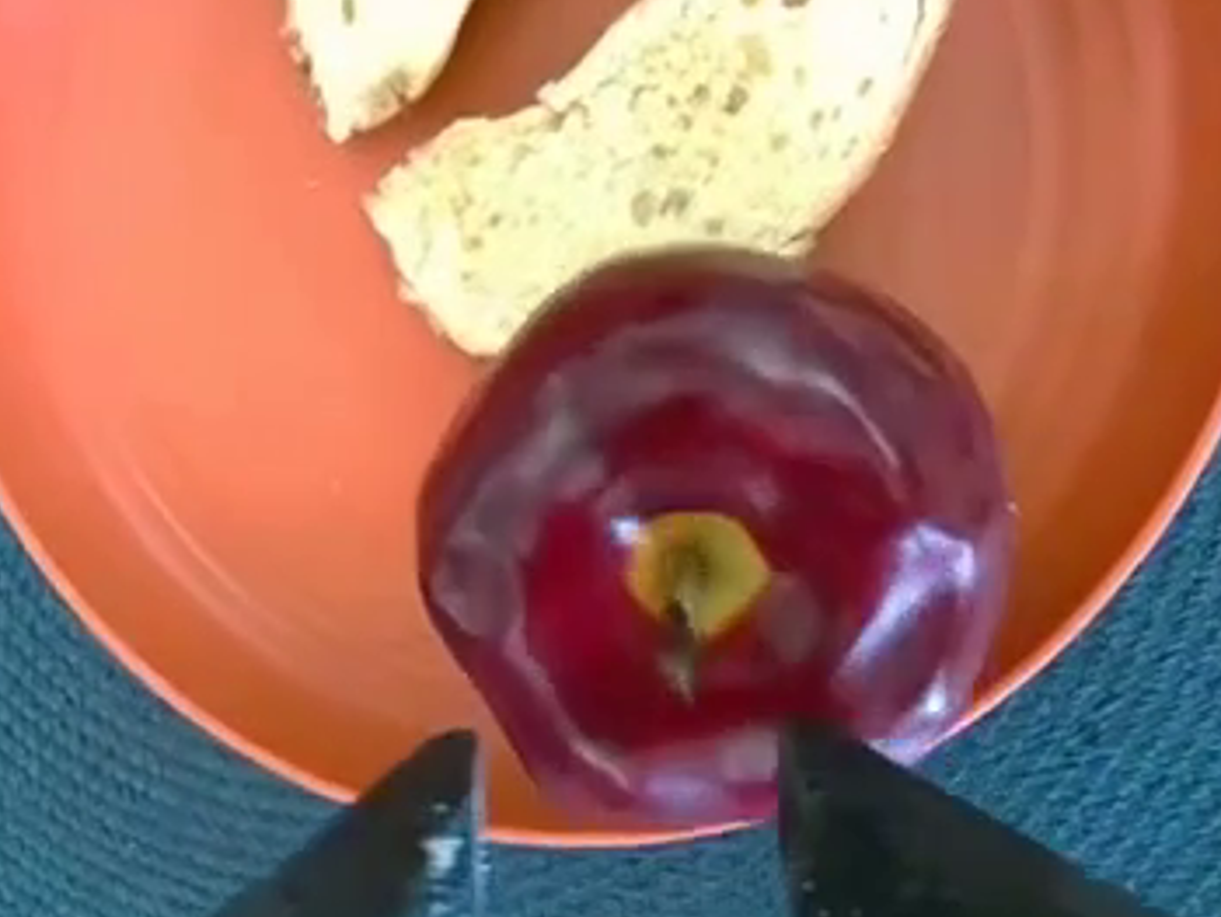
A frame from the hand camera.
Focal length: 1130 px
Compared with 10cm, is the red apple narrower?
yes
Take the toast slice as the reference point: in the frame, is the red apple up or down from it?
down
